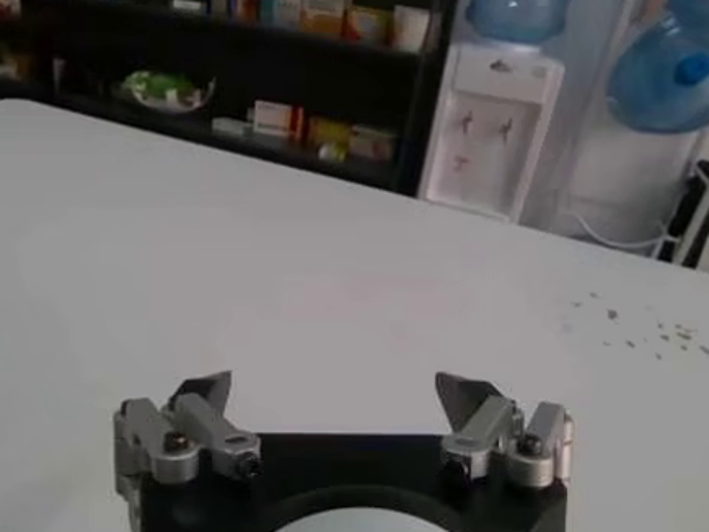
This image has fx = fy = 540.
- In this picture, how far from the camera is the spot at pixel (83, 72)?
- The spot at pixel (83, 72) has a depth from the camera of 2.03 m.
- Checking: how far is the spot at pixel (618, 312) from my camera right now?
- From the viewpoint of this photo, the spot at pixel (618, 312) is 0.49 m away.
- what is distance of the spot at pixel (678, 514) to the camera
- The spot at pixel (678, 514) has a depth from the camera of 0.30 m.
- Let me know the depth of the spot at pixel (370, 301).
- The spot at pixel (370, 301) has a depth from the camera of 0.44 m.
- Quick one: depth of the spot at pixel (466, 126)?
- Seen from the camera, the spot at pixel (466, 126) lies at a depth of 1.50 m.
- please estimate depth for the spot at pixel (607, 35)
- The spot at pixel (607, 35) lies at roughly 1.48 m from the camera.
